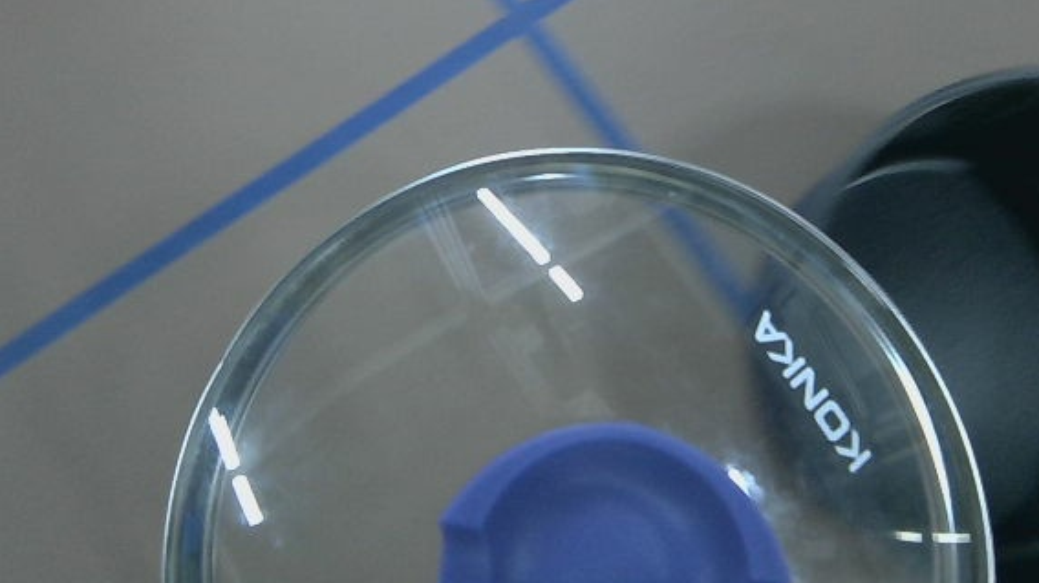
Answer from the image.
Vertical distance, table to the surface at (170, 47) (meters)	0.000
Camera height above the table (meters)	0.336
